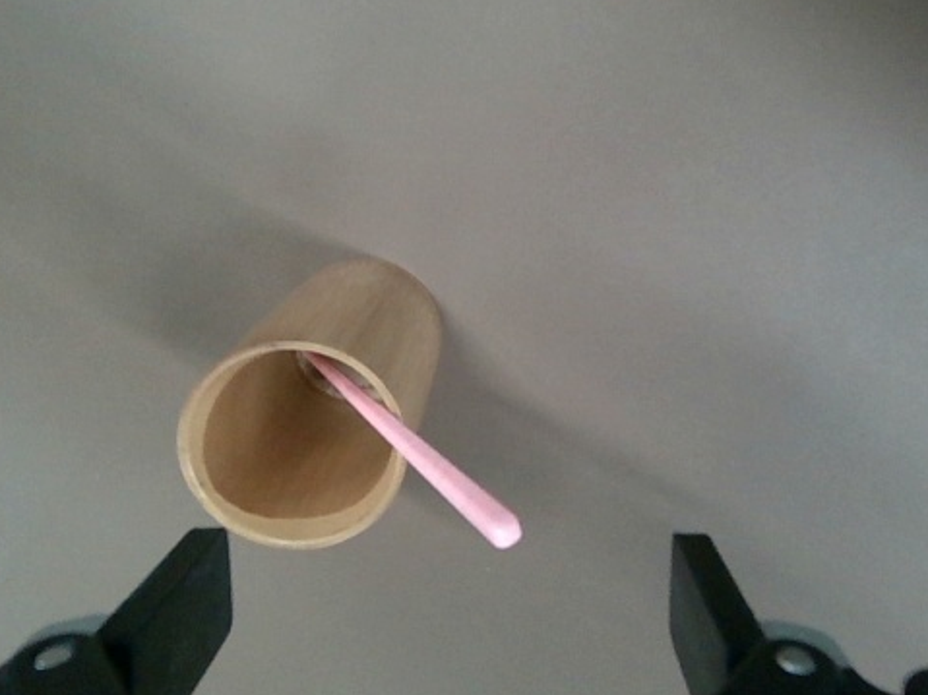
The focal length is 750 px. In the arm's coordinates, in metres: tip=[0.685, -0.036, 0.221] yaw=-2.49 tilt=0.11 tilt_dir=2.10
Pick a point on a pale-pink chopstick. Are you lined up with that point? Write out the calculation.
Pale-pink chopstick: at (477, 506)
Spot straight below the gripper: (463, 489)
Gap right in the picture ~ 0.004 m
Gap up in the picture ~ -0.003 m
Picture right, in the arm's axes = (cos(yaw), sin(yaw)) = (cos(-2.49), sin(-2.49)) = (-0.795, -0.606)
Picture up, in the arm's axes = (-sin(yaw), cos(yaw)) = (0.606, -0.795)
Move = gap right * picture right + gap up * picture up = 0.004 * (-0.795, -0.606) + (-0.003) * (0.606, -0.795) = (-0.005, 0.000) m
Target = tip + move = (0.685, -0.036) + (-0.005, 0.000) = (0.680, -0.036) m
Length of the move = sqrt((-0.005)**2 + 0.000**2) = 0.005 m
Lined up (within 0.02 m)? 0.005 < 0.02, so yes
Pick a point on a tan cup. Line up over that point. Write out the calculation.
Tan cup: at (279, 457)
Spot straight below the gripper: (463, 489)
Gap right in the picture ~ -0.085 m
Gap up in the picture ~ -0.049 m (measured in the arm's xy plane; from this camera angle, the point appears above the landing spot)
Picture right, in the arm's axes = (cos(yaw), sin(yaw)) = (cos(-2.49), sin(-2.49)) = (-0.795, -0.606)
Picture up, in the arm's axes = (-sin(yaw), cos(yaw)) = (0.606, -0.795)
Move = gap right * picture right + gap up * picture up = -0.085 * (-0.795, -0.606) + (-0.049) * (0.606, -0.795) = (0.038, 0.090) m
Target = tip + move = (0.685, -0.036) + (0.038, 0.090) = (0.723, 0.054) m
Length of the move = sqrt(0.038**2 + 0.090**2) = 0.098 m
Lined up already (within 0.02 m)? 0.098 >= 0.02, so no
